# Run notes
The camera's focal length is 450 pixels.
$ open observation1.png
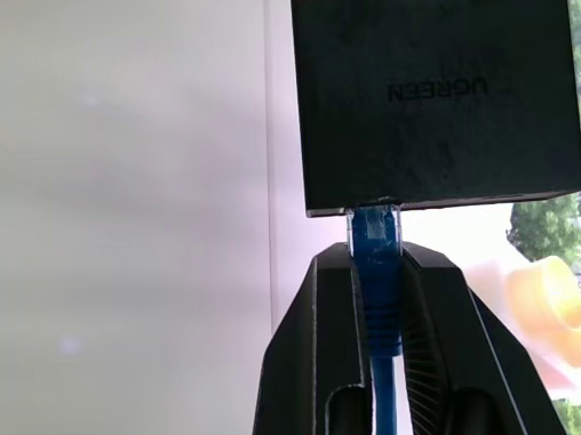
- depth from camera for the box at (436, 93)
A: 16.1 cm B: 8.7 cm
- B
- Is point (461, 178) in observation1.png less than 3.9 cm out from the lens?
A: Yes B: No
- B
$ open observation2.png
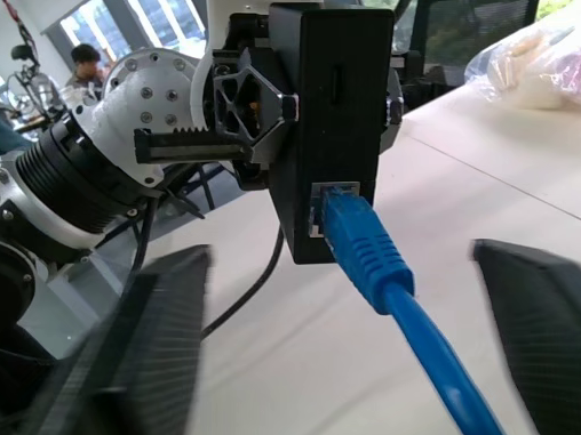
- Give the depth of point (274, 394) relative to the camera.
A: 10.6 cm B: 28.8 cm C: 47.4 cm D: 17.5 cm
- B
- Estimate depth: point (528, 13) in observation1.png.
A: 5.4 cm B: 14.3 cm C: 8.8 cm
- C
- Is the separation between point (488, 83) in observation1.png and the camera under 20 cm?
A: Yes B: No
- A
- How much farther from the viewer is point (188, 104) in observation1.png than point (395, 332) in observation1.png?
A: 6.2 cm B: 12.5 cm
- B
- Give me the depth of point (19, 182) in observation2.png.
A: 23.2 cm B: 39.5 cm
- A
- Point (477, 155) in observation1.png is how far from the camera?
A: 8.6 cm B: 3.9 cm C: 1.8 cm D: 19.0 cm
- A
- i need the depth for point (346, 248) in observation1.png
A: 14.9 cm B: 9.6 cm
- B
